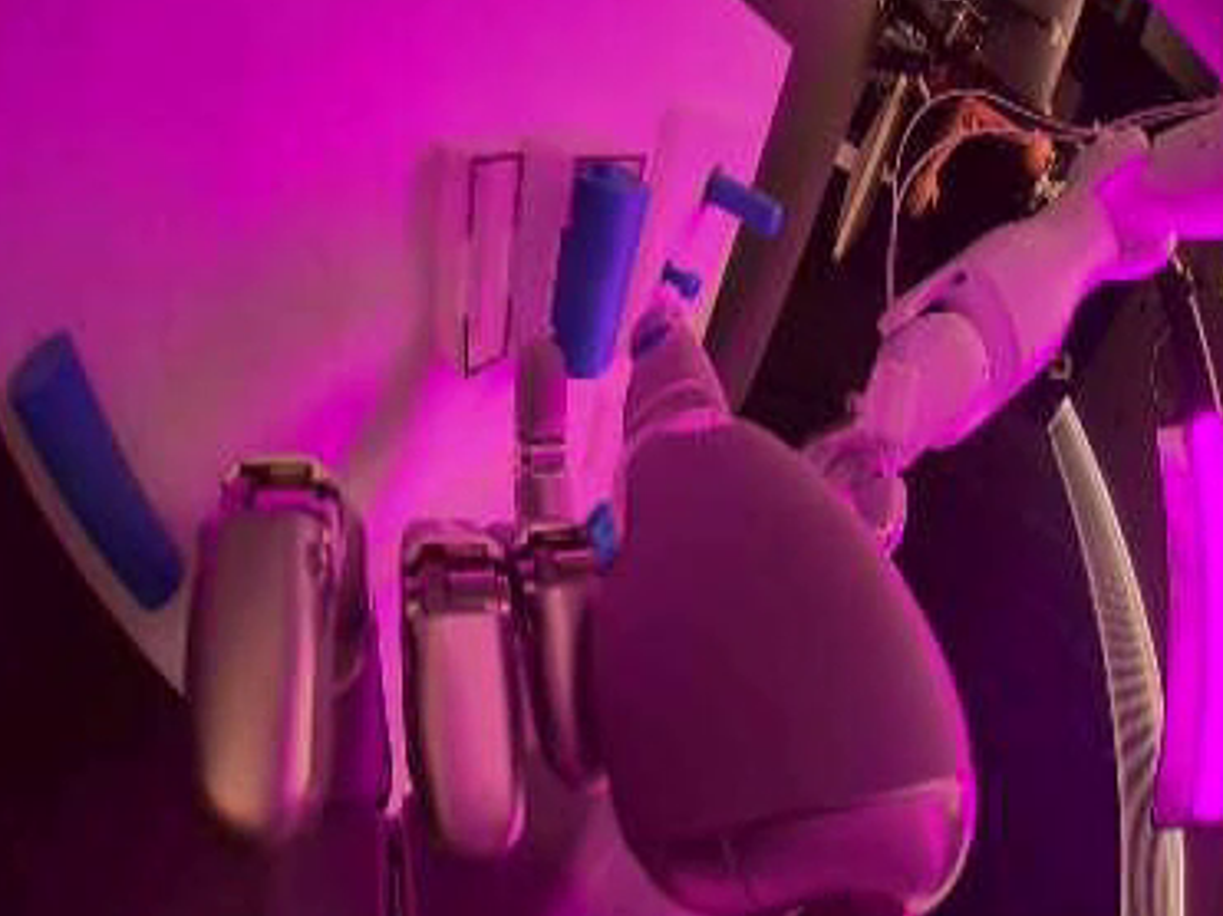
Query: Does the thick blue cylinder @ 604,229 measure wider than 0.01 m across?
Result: yep
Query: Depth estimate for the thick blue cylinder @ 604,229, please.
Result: Around 13.0 cm.
